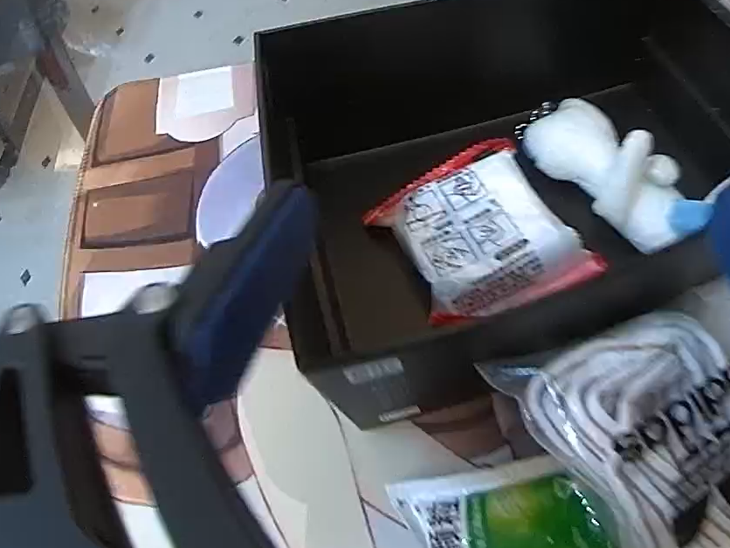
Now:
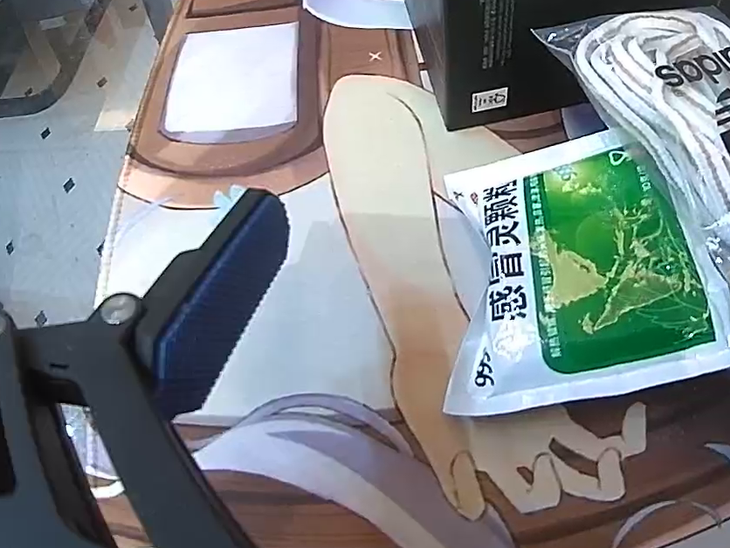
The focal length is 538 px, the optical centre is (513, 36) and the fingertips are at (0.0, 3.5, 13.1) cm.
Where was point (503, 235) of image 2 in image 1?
out of view
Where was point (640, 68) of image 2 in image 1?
[596, 428]
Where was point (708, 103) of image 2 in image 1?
[670, 470]
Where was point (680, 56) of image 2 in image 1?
[648, 409]
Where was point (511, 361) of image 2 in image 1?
out of view
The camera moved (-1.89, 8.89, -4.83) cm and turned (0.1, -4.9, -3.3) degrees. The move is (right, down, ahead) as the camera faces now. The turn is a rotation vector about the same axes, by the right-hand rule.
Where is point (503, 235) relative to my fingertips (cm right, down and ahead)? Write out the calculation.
Match in image 1: out of view, so can't triangulate
Estimated depth ≈ 13.7 cm
Right of the camera ≈ -0.3 cm
Down from the camera ≈ 5.3 cm
From the fingertips = (right, down, depth) - fingertips = (-0.3, 5.3, 13.7) - (0.0, 3.5, 13.1) = (-0.3, 1.8, 0.6) cm
Would closing now pinch that exact spot? no
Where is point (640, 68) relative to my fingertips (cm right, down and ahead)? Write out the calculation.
Match in image 1: (596, 428)
Lens distortion: too large to triangulate
Estimated depth ≈ 15.0 cm
Right of the camera = (x - centre x) × depth / focal length = (640 - 513) × 15.0 / 538 = 3.5 cm
Down from the camera = (y - centre y) × depth / focal length = (68 - 36) × 15.0 / 538 = 0.9 cm
From the fingertips = (right, down, depth) - fingertips = (3.5, 0.9, 15.0) - (0.0, 3.5, 13.1) = (3.5, -2.6, 1.9) cm
Would closing now pinch that exact spot? no
